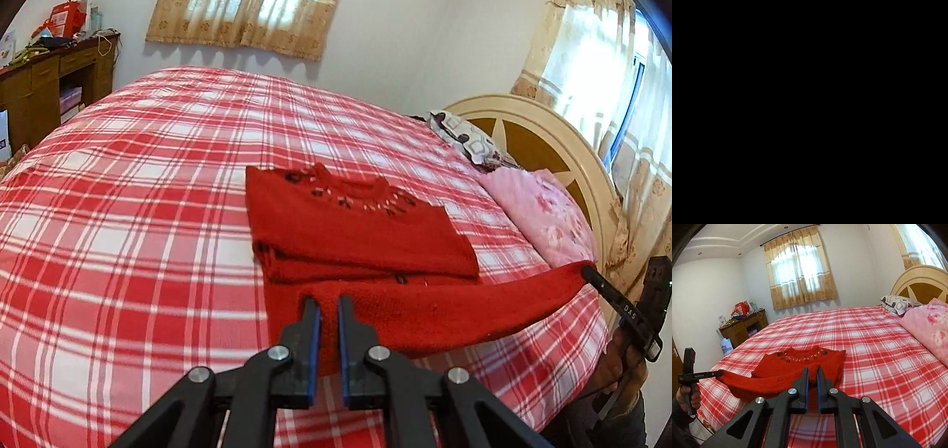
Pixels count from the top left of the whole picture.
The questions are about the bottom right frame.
Between pixel (766, 366) and pixel (897, 362), how far is it? [millimeters] No need to be exact. 557 mm
Of pixel (887, 412) and pixel (824, 331), which sits deeper in the scene? pixel (824, 331)
Quick one: depth of pixel (836, 273)? [millimeters] No need to be exact. 1786 mm
